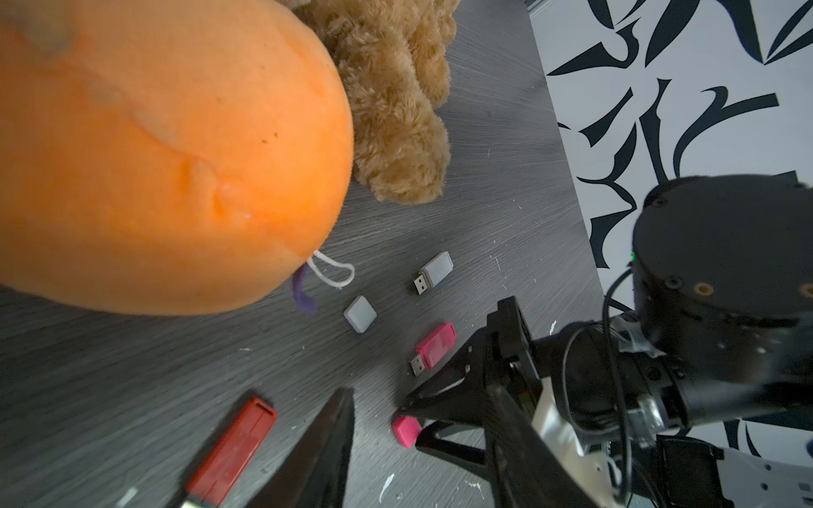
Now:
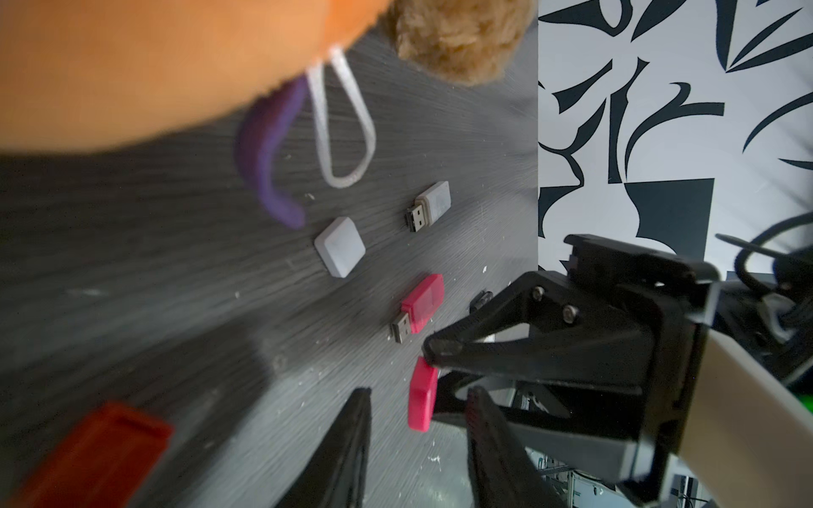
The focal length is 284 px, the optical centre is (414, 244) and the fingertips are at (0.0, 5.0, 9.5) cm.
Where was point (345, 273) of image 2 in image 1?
[363, 330]
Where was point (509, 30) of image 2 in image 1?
[428, 177]
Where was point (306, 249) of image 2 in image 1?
[339, 318]
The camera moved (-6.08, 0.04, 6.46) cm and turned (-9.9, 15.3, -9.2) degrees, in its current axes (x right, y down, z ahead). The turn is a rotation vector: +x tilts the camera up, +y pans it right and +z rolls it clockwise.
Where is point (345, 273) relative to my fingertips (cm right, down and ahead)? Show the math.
In image 1: (363, 330)
Lens distortion: small
Without the rotation = (363, 330) rotated by (9.9, -15.3, 9.2) degrees = (272, 268)
Disparity in x = 272 - 345 = -73 px
Pixels from centre = 272 - 414 = -142 px
Depth = (focal length * move right - pixels from centre * move ahead) / disparity = (284 * (-6.08) - (-142) * 6.46) / (-73) = (-1726.72 - (-917.32)) / (-73) = -809.4 / (-73) = 11.1 cm
Right of the camera = (x - centre x) * depth / focal length = (345 - 414) * 11.1 / 284 = -2.7 cm
Down from the camera = (y - centre y) * depth / focal length = (273 - 244) * 11.1 / 284 = 1.1 cm
From the fingertips = (right, down, depth) - fingertips = (-2.7, 1.1, 11.1) - (0.0, 5.0, 9.5) = (-2.7, -3.9, 1.6) cm
Is that point where the fingertips would close? no
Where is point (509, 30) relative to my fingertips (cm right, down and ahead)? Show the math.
In image 1: (428, 177)
Lens distortion: small
Without the rotation = (428, 177) rotated by (9.9, -15.3, 9.2) degrees = (366, 118)
Disparity in x = 366 - 509 = -143 px
Pixels from centre = 366 - 414 = -48 px
Depth = (focal length * move right - pixels from centre * move ahead) / disparity = (284 * (-6.08) - (-48) * 6.46) / (-143) = (-1726.72 - (-310.08)) / (-143) = -1416.64 / (-143) = 9.9 cm
Right of the camera: about 3.3 cm
Down from the camera: about -7.0 cm
From the fingertips = (right, down, depth) - fingertips = (3.3, -7.0, 9.9) - (0.0, 5.0, 9.5) = (3.3, -12.0, 0.4) cm
Is that point where the fingertips would close? no
